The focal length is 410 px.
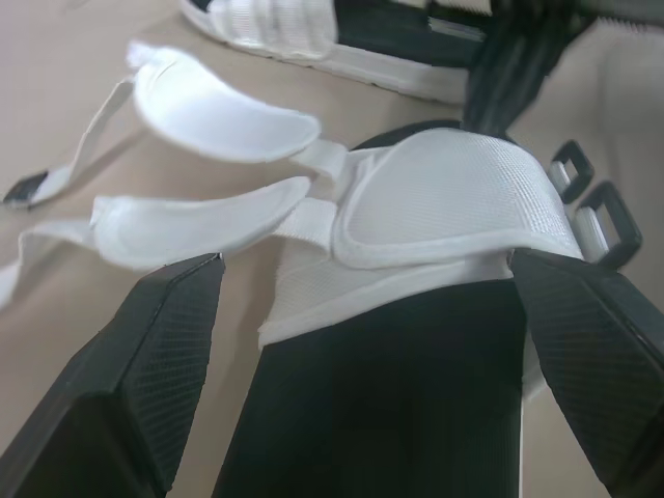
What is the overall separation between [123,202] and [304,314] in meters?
0.082

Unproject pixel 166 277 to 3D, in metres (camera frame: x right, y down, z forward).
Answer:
(-0.031, 0.005, 0.075)

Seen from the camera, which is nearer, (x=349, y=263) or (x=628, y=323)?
(x=628, y=323)

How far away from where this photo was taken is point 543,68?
0.180 metres

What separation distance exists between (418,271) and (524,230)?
0.095 feet

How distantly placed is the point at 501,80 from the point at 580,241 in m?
0.090

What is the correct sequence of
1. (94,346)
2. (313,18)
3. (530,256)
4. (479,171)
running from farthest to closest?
1. (313,18)
2. (479,171)
3. (530,256)
4. (94,346)

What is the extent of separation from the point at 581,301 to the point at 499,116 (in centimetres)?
12.6

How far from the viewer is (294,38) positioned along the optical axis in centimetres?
27.0

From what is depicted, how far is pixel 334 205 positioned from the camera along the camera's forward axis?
136mm

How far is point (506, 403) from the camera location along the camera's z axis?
0.342 feet

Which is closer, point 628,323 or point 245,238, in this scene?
point 628,323

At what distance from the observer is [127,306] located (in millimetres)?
69

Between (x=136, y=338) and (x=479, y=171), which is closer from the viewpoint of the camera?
(x=136, y=338)

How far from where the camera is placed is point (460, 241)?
4.35 inches

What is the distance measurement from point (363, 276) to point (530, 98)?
126mm

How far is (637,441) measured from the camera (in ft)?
0.196

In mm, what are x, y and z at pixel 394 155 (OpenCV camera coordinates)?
(22, -35, 154)

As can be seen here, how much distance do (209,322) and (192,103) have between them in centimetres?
11.7

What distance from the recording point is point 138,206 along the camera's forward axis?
147mm

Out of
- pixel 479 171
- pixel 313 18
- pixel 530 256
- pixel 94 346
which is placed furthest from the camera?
pixel 313 18

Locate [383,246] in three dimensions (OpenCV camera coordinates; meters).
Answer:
(0.014, -0.001, 0.117)

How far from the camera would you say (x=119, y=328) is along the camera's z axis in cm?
6.4
